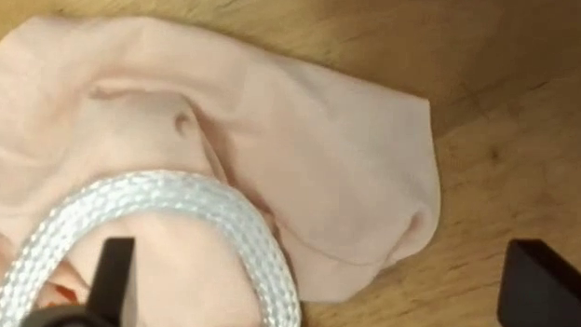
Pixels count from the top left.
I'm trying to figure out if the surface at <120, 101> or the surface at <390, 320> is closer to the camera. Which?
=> The surface at <120, 101>.
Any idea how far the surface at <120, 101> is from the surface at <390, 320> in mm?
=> 125 millimetres.
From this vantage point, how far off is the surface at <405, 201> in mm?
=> 226 millimetres.
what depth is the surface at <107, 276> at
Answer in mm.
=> 132 millimetres.
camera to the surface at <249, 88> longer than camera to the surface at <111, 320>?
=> Yes.
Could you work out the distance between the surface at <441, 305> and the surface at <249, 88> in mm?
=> 104 millimetres.
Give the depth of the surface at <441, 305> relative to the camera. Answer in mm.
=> 253 millimetres.
